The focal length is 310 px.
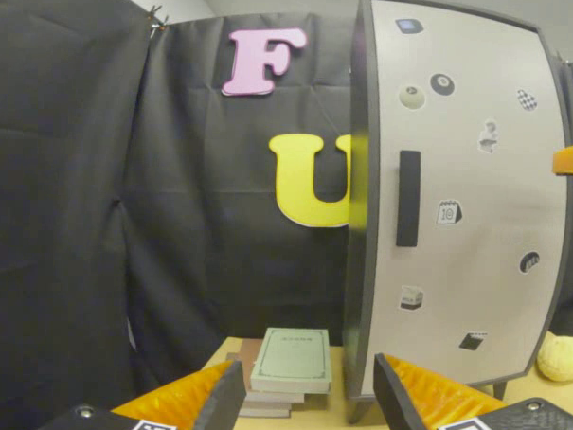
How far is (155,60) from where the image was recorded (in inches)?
39.70

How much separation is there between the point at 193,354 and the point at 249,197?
688 mm

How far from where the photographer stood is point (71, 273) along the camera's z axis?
2.427 feet

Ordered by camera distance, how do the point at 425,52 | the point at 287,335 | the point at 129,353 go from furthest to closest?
the point at 129,353 > the point at 287,335 > the point at 425,52

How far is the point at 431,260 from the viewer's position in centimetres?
40.5

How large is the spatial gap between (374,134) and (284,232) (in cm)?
60.6

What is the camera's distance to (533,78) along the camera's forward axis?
357mm

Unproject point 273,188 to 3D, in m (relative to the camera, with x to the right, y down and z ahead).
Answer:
(-0.044, -0.099, 0.973)

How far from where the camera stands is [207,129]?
991 mm

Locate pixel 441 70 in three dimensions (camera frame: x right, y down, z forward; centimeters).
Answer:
(24.0, -25.9, 37.9)

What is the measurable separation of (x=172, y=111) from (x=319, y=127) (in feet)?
1.78

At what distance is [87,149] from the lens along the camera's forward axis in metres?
0.81

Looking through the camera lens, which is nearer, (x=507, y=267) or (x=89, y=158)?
(x=507, y=267)

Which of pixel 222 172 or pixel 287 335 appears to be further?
pixel 222 172

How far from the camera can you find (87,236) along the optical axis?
815 millimetres

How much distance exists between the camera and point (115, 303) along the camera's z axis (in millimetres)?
886

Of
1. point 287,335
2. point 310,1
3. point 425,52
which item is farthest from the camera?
point 310,1

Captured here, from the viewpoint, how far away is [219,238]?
0.98 metres

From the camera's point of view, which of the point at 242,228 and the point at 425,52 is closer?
the point at 425,52

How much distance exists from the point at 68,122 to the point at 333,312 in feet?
3.67

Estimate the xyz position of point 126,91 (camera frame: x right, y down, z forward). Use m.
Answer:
(-0.620, -0.526, 0.947)

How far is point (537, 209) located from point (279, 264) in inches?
29.78

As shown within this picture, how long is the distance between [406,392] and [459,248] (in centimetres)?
36.8
